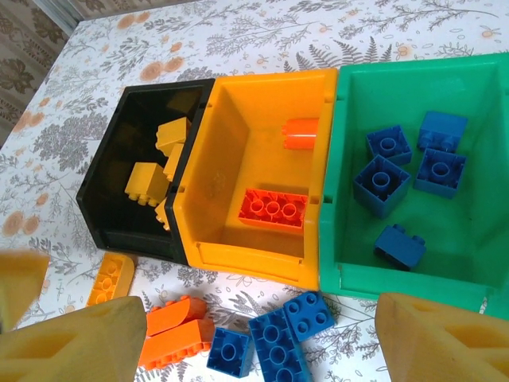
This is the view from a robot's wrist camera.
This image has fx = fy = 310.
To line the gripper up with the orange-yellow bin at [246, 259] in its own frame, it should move 0.3 inches left and 3.5 inches down.
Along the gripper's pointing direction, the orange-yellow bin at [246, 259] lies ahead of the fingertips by 5.5 inches.
